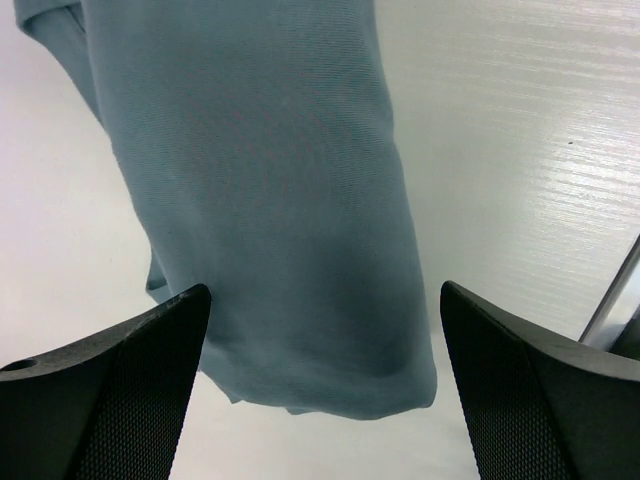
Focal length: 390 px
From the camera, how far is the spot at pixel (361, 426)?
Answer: 24.8 cm
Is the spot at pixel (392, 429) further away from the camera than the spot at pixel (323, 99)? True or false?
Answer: true
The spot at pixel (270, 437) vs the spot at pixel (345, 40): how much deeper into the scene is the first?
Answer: 15.7 cm
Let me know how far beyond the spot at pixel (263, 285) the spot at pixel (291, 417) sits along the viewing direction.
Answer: 11.9 cm
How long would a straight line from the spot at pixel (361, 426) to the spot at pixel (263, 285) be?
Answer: 14.9 cm
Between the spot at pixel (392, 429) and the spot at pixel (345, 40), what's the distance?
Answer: 21.6 cm
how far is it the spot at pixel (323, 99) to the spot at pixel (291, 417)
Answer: 21.8 cm
